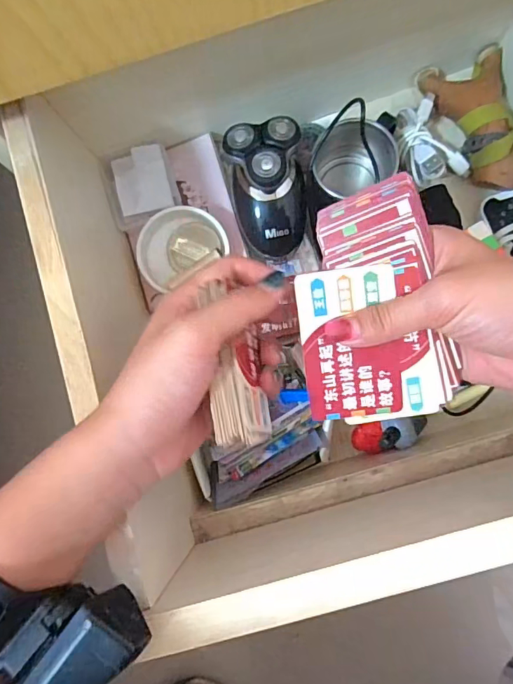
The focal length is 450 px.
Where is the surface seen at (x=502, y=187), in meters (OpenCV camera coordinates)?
(0.198, -0.125, 0.366)

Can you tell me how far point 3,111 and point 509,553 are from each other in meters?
0.35

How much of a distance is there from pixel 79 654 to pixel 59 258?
192 millimetres

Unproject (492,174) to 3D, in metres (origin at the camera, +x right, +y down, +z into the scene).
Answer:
(0.188, -0.134, 0.362)

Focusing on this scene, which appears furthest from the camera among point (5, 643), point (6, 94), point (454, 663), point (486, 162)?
point (454, 663)

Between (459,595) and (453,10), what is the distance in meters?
0.54

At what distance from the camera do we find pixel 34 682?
19.1 cm

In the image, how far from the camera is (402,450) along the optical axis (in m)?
0.34

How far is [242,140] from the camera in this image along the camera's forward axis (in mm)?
326

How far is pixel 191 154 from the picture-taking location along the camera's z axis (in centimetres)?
38.2

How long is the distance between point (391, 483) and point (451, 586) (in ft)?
0.86

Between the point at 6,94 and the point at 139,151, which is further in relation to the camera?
the point at 139,151

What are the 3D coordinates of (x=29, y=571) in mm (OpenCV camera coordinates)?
(-95, 96, 190)

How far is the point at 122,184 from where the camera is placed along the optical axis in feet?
1.20

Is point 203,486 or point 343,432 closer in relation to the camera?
point 203,486

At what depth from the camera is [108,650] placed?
190mm

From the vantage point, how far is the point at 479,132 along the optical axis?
36.2 cm

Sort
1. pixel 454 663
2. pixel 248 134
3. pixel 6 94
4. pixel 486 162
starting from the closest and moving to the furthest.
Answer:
pixel 6 94, pixel 248 134, pixel 486 162, pixel 454 663

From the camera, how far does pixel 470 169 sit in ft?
1.23

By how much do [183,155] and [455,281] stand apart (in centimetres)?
26.9

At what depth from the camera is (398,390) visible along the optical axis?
245mm

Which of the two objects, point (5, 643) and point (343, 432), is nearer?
point (5, 643)
